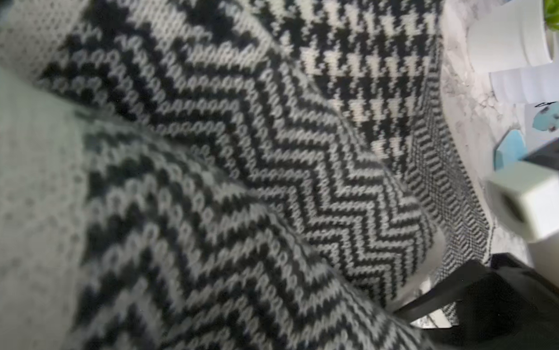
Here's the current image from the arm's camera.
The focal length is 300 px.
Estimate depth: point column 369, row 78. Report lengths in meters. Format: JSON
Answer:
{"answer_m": 0.192}
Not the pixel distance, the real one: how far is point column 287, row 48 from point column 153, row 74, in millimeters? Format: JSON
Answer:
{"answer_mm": 65}
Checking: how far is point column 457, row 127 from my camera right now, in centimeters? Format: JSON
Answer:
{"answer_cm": 37.7}
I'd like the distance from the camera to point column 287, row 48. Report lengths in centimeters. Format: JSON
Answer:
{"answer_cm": 15.7}
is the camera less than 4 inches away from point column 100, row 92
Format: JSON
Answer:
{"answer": false}
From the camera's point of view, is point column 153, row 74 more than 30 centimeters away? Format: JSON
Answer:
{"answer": false}
